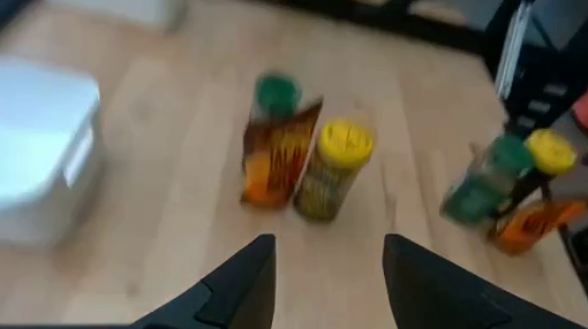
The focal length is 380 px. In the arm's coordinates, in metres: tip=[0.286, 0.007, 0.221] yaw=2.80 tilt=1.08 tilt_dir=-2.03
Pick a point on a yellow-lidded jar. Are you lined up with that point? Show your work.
Yellow-lidded jar: pixel (344, 147)
Going straight down, the gripper lands: below the picture
Error right in the picture ≈ 0.055 m
Error up in the picture ≈ 0.174 m
Picture right, in the arm's axes = (cos(yaw), sin(yaw)) = (cos(2.80), sin(2.80)) = (-0.942, 0.335)
Picture up, in the arm's axes = (-sin(yaw), cos(yaw)) = (-0.335, -0.942)
Move = error right × picture right + error up × picture up = 0.055 × (-0.942, 0.335) + 0.174 × (-0.335, -0.942) = (-0.110, -0.145) m
Target = tip + move = (0.286, 0.007) + (-0.110, -0.145) = (0.176, -0.138) m
Length of the move = √((-0.110)² + (-0.145)²) = 0.182 m
Lined up (within 0.02 m)? 0.182 ≥ 0.02, so no
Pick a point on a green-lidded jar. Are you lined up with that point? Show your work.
Green-lidded jar: pixel (472, 199)
Going straight down, the gripper lands: below the picture
Error right in the picture ≈ 0.223 m
Error up in the picture ≈ 0.201 m
Picture right, in the arm's axes = (cos(yaw), sin(yaw)) = (cos(2.80), sin(2.80)) = (-0.942, 0.335)
Picture up, in the arm's axes = (-sin(yaw), cos(yaw)) = (-0.335, -0.942)
Move = error right × picture right + error up × picture up = 0.223 × (-0.942, 0.335) + 0.201 × (-0.335, -0.942) = (-0.277, -0.115) m
Target = tip + move = (0.286, 0.007) + (-0.277, -0.115) = (0.009, -0.108) m
Length of the move = √((-0.277)² + (-0.115)²) = 0.300 m
Lined up (within 0.02 m)? 0.300 ≥ 0.02, so no
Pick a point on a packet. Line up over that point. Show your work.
Packet: pixel (277, 139)
Going straight down, the gripper lands: below the picture
Error right in the picture ≈ 0.000 m
Error up in the picture ≈ 0.183 m
Picture right, in the arm's axes = (cos(yaw), sin(yaw)) = (cos(2.80), sin(2.80)) = (-0.942, 0.335)
Picture up, in the arm's axes = (-sin(yaw), cos(yaw)) = (-0.335, -0.942)
Move = error right × picture right + error up × picture up = 0.000 × (-0.942, 0.335) + 0.183 × (-0.335, -0.942) = (-0.061, -0.172) m
Target = tip + move = (0.286, 0.007) + (-0.061, -0.172) = (0.225, -0.165) m
Length of the move = √((-0.061)² + (-0.172)²) = 0.182 m
Already lined up (within 0.02 m)? 0.182 ≥ 0.02, so no
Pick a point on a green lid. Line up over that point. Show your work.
Green lid: pixel (277, 90)
Going straight down, the gripper lands: below the picture
Error right in the picture ≈ -0.004 m
Error up in the picture ≈ 0.233 m
Picture right, in the arm's axes = (cos(yaw), sin(yaw)) = (cos(2.80), sin(2.80)) = (-0.942, 0.335)
Picture up, in the arm's axes = (-sin(yaw), cos(yaw)) = (-0.335, -0.942)
Move = error right × picture right + error up × picture up = -0.004 × (-0.942, 0.335) + 0.233 × (-0.335, -0.942) = (-0.074, -0.221) m
Target = tip + move = (0.286, 0.007) + (-0.074, -0.221) = (0.212, -0.214) m
Length of the move = √((-0.074)² + (-0.221)²) = 0.233 m
Already lined up (within 0.02 m)? 0.233 ≥ 0.02, so no
